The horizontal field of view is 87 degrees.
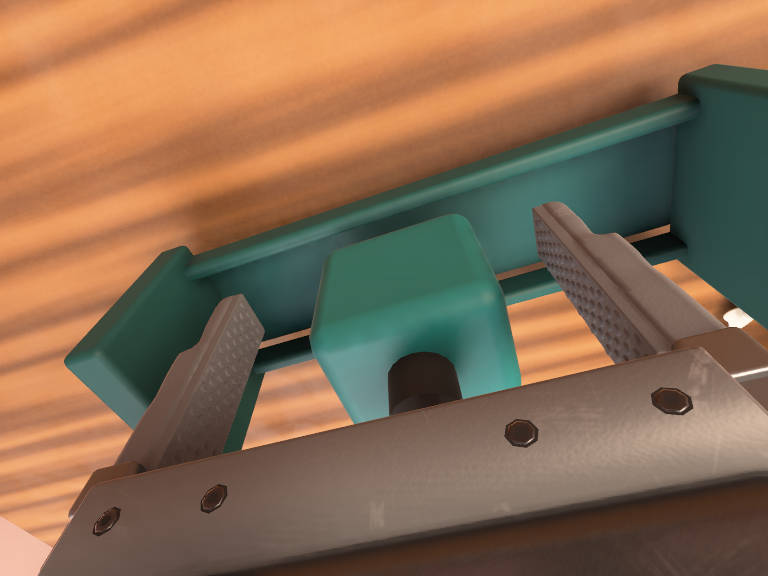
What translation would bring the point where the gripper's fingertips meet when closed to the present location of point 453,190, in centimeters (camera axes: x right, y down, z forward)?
(2.9, -3.7, 2.3)

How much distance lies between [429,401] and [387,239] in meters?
0.077

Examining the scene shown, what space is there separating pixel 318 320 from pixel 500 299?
0.061 meters

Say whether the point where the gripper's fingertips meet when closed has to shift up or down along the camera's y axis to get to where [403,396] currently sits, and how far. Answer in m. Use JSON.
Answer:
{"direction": "down", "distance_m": 0.038}

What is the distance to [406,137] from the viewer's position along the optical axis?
0.651 ft

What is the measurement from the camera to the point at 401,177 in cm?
20.9

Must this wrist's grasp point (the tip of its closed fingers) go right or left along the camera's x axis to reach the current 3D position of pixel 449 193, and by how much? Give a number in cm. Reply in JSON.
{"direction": "right", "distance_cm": 2.8}

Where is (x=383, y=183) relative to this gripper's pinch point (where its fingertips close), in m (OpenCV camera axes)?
(-0.001, -0.049, 0.056)

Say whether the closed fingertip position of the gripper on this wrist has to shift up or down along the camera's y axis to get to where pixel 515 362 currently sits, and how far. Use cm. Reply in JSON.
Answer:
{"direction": "down", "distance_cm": 3.1}

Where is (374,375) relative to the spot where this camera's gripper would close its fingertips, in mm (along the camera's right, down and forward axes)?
(-4, 35, -14)

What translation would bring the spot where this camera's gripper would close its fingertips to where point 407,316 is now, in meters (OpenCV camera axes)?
(0.006, 0.014, -0.025)

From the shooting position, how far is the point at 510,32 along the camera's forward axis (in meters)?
0.176

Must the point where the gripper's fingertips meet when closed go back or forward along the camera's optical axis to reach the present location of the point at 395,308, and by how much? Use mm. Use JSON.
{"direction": "back", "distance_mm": 23}

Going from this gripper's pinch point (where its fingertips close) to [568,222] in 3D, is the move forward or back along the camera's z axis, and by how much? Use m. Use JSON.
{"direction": "back", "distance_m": 0.030}

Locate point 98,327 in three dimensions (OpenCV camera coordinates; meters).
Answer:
(-0.108, 0.015, 0.153)

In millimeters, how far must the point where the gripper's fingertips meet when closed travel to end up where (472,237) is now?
36

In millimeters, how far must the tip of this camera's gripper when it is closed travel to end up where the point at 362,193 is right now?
75

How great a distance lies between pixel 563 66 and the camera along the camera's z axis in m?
0.183

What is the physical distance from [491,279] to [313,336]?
0.201ft

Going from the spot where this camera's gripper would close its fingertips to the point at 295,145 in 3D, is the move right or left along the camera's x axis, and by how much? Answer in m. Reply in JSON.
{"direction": "left", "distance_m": 0.044}
